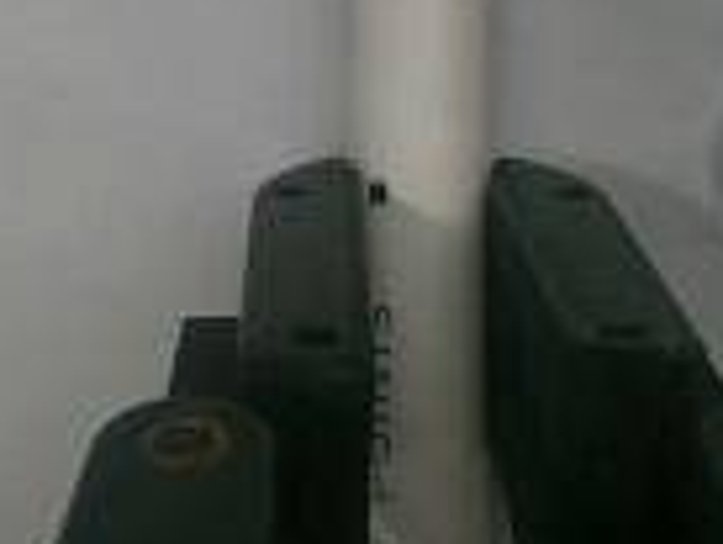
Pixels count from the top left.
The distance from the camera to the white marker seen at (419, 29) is nine centimetres.
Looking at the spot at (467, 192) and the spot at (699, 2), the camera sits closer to the spot at (467, 192).
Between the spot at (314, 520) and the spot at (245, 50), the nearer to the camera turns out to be the spot at (314, 520).
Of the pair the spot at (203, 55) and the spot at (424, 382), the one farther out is the spot at (203, 55).
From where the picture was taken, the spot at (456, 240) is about nine centimetres away.
